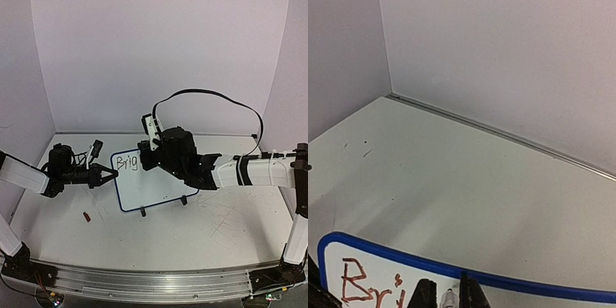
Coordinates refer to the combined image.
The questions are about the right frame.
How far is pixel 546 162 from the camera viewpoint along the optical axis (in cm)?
50.3

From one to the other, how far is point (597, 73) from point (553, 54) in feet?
0.276

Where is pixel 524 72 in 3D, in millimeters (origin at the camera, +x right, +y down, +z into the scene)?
(119, -154, 499)

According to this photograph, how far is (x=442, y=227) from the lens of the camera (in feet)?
1.311

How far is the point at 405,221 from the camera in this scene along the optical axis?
40.7cm

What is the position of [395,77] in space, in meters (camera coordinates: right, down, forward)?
(-0.177, -0.207, 0.707)

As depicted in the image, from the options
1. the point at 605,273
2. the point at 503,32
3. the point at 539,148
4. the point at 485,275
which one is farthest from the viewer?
the point at 539,148

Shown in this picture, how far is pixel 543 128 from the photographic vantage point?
543 millimetres

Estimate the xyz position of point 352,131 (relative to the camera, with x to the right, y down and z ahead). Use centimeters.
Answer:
(-24.8, -5.3, 59.0)

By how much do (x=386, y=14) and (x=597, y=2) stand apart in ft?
1.570

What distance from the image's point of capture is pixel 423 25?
563mm

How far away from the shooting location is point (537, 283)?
0.133m

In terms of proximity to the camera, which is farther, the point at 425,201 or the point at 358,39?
the point at 358,39

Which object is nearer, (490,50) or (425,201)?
(425,201)

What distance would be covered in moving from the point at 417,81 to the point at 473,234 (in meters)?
0.430

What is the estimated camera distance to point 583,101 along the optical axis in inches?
18.15

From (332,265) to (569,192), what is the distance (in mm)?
394

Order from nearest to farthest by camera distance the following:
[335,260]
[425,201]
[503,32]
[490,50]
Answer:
[335,260]
[425,201]
[503,32]
[490,50]

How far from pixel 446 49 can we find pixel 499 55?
12.9cm

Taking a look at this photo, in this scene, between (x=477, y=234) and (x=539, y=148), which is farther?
(x=539, y=148)

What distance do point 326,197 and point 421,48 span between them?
1.285ft

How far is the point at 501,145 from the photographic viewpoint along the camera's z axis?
54.7 centimetres

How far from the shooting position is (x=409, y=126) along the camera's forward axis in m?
0.598
